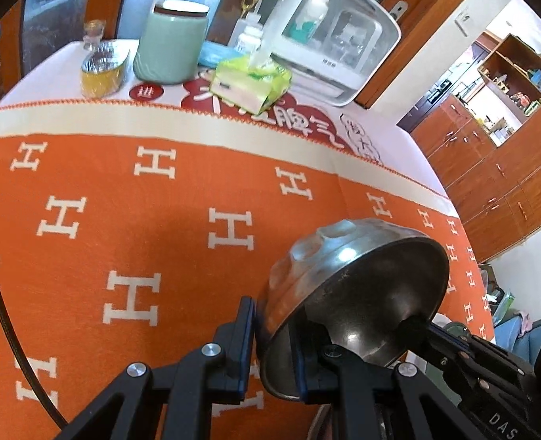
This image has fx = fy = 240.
Between the steel bowl near (x=353, y=287) and the foil-lined container near (x=105, y=69), the one that lies farther from the camera is the foil-lined container.
Of the point at (x=442, y=304) and the point at (x=119, y=306), the one farther from the camera is the point at (x=442, y=304).
The scene depth at the point at (x=92, y=306) is 5.7 inches.
Of the point at (x=452, y=198) and the point at (x=182, y=143), the camera is closer to the point at (x=182, y=143).
